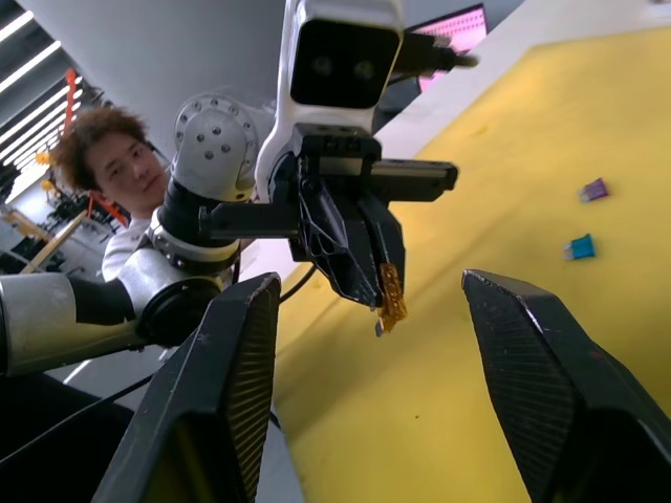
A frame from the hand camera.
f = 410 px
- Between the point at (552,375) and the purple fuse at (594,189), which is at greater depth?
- The purple fuse at (594,189) is further away.
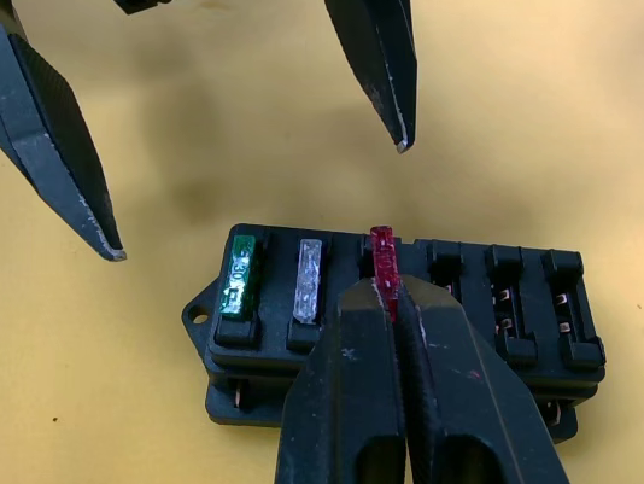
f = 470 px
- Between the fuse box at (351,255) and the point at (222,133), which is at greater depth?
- The point at (222,133) is further away.
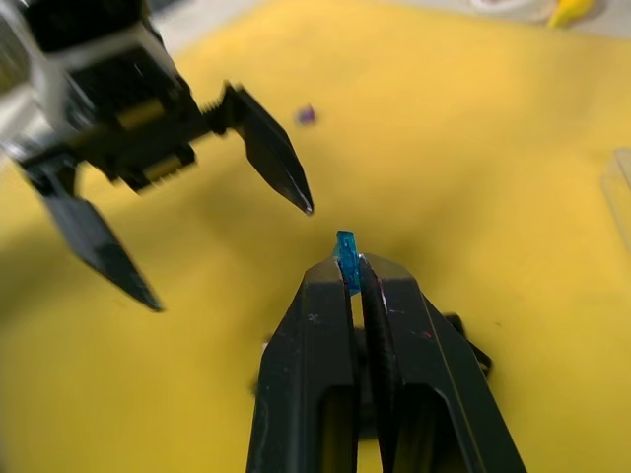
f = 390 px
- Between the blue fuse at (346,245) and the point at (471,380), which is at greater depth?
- The blue fuse at (346,245) is further away.
